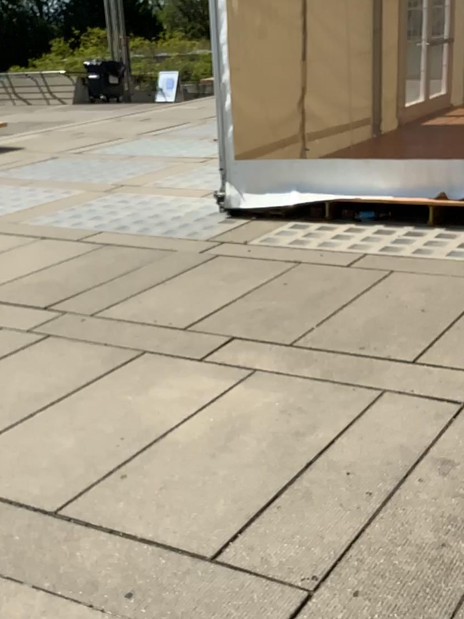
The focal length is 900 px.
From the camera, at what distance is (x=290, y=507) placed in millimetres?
3484

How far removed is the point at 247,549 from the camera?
3.22 metres

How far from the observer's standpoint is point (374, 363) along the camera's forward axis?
4.81 m

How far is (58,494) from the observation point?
369 centimetres

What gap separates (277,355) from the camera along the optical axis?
4.98 m

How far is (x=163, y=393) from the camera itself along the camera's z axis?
457cm

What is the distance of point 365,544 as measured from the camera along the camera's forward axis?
3210 mm

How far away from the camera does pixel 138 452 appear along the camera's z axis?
3995 millimetres

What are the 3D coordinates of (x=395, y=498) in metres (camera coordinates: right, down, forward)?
(0.64, 0.74, 3.51)

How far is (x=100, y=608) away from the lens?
2945mm
